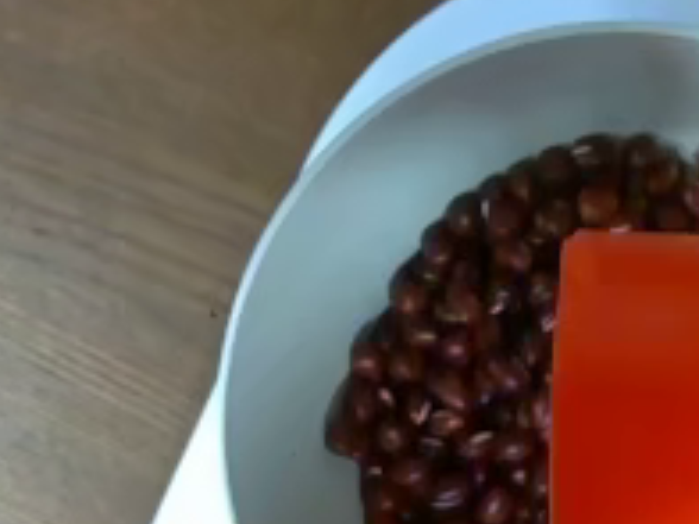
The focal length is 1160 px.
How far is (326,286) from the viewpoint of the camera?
0.190 m

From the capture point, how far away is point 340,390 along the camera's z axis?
20.0 centimetres

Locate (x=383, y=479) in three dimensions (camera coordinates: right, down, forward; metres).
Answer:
(0.006, 0.038, 0.200)

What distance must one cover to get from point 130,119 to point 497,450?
0.126 metres

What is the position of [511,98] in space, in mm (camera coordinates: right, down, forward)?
(26, -25, 183)

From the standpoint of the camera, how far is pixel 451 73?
0.168 meters

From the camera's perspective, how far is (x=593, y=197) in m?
0.195

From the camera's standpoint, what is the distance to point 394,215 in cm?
19.6

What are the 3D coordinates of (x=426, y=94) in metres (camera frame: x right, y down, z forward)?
(0.012, -0.024, 0.170)

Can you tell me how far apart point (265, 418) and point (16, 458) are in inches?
5.15

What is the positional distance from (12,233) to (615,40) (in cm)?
17.2

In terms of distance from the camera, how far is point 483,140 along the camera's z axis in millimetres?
193

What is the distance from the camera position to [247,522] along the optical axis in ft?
0.589

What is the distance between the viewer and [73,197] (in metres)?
0.286

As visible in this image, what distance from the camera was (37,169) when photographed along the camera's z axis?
290 mm
